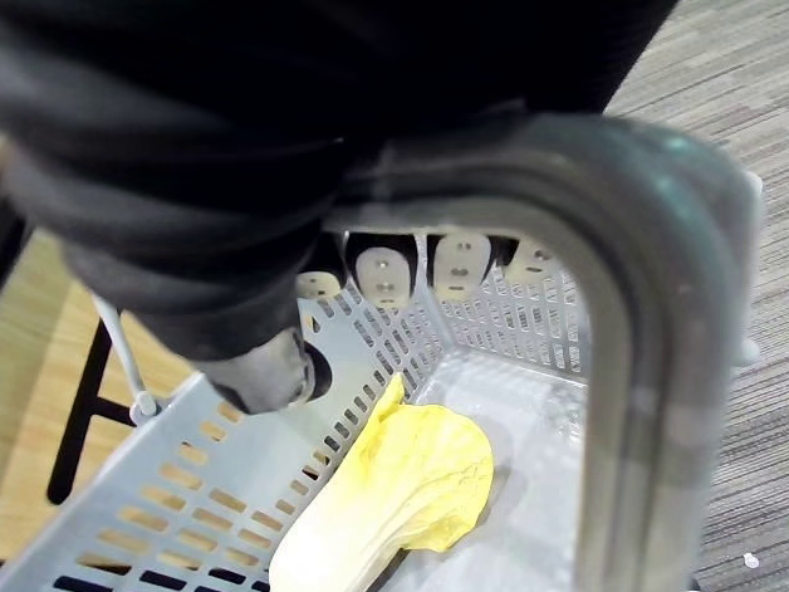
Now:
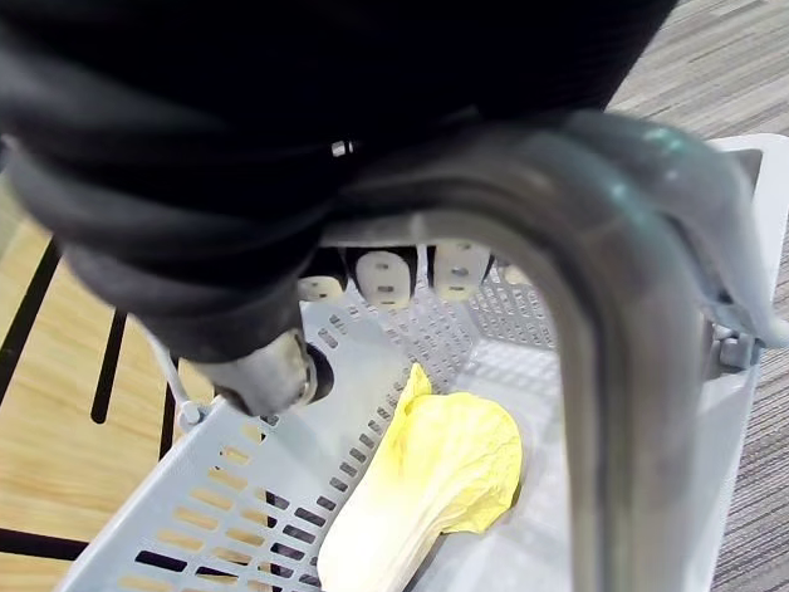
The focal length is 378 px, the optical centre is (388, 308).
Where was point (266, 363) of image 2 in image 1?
on the gripper
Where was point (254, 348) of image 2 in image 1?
on the gripper
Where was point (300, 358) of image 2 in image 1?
on the gripper
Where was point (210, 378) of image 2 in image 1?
on the gripper
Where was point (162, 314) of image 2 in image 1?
on the gripper
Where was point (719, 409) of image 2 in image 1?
out of view
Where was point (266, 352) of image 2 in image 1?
on the gripper
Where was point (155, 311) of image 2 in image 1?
on the gripper
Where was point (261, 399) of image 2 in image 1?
on the gripper
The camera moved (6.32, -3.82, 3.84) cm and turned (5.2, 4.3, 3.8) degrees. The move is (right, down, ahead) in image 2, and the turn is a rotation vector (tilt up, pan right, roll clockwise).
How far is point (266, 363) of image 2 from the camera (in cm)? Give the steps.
Match in image 1: it moves with the camera, so can't triangulate
Depth ≈ 8.3 cm
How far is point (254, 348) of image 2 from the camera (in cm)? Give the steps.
Match in image 1: it moves with the camera, so can't triangulate
Depth ≈ 7.8 cm
